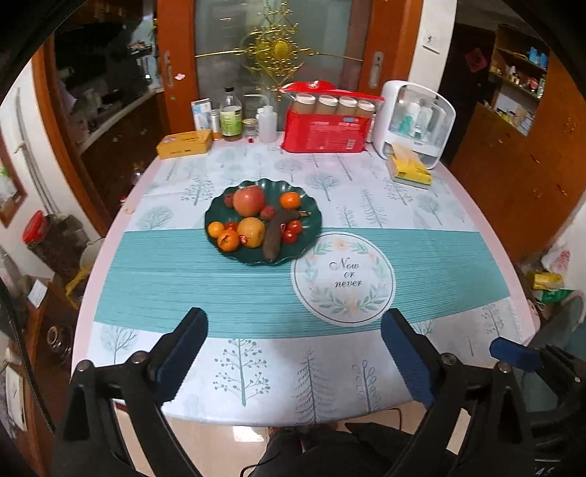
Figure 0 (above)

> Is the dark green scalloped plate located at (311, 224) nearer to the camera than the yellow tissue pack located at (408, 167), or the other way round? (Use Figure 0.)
The dark green scalloped plate.
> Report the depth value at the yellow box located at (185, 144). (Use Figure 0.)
61.5 cm.
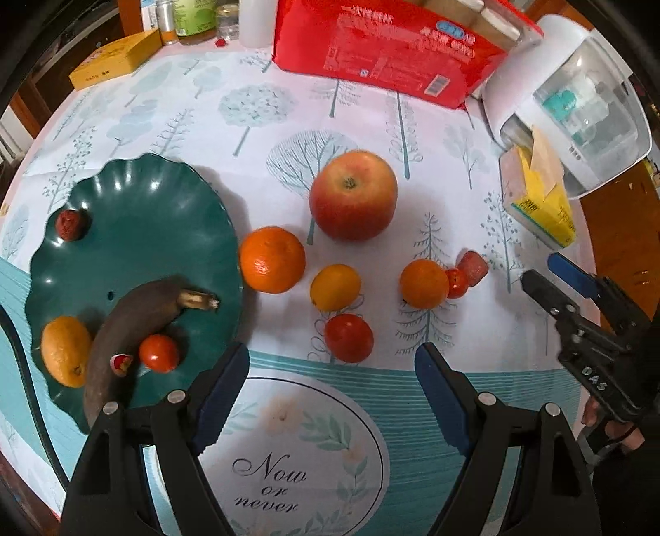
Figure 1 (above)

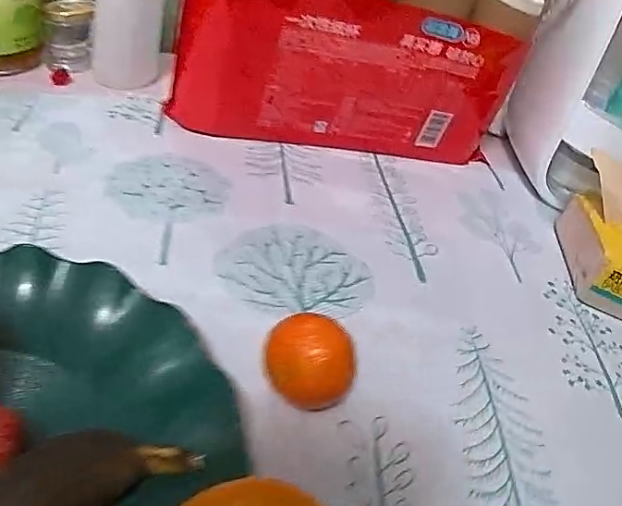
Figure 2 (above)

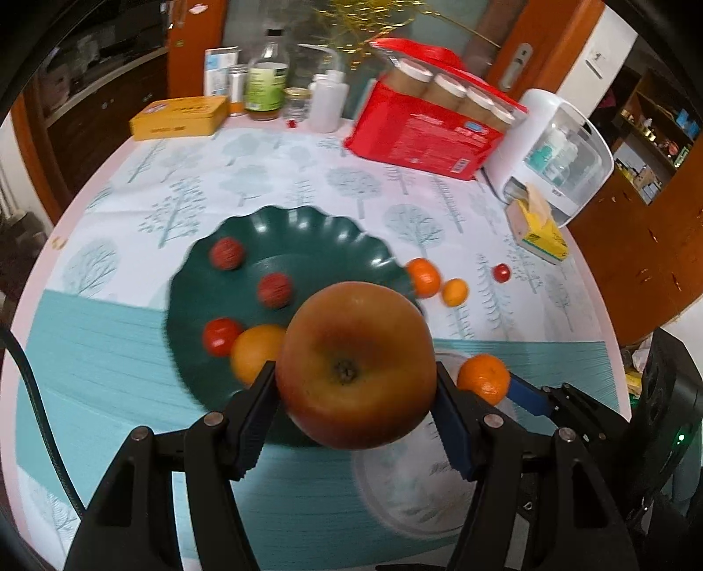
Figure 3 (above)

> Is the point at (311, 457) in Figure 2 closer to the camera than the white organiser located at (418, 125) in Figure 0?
Yes.
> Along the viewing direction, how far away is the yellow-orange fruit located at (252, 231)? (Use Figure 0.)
39.5 cm.
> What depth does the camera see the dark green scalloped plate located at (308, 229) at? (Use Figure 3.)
28.9 cm.
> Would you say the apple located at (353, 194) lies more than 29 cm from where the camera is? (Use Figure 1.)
No.
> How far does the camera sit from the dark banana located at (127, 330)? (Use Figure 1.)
12.6 cm.
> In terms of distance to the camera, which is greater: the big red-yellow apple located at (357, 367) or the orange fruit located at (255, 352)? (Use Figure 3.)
The orange fruit.
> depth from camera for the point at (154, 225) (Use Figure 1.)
17.0 cm.
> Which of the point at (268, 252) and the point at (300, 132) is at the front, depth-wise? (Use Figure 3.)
The point at (268, 252).
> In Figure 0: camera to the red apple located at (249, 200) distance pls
43.9 cm.
